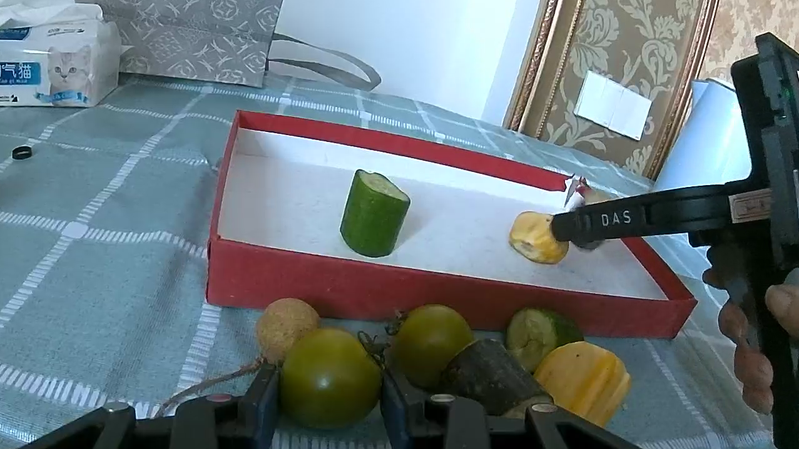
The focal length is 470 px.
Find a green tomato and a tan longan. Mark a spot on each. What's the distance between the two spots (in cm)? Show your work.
Green tomato: at (330, 379), depth ≈ 13.8 cm
Tan longan: at (286, 320), depth ≈ 17.3 cm
Difference across the image ≈ 2.1 cm
Depth difference = 17.3 − 13.8 = 3.5 cm
Distance = √(difference across the image² + depth difference²) = √(2.1² + 3.5²) = 4.1 cm
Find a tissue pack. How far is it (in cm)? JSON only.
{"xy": [44, 64], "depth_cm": 33.8}
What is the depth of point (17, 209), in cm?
22.6
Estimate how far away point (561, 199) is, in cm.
40.9
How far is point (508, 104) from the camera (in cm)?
74.5
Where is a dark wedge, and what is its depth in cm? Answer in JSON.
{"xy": [491, 376], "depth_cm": 15.4}
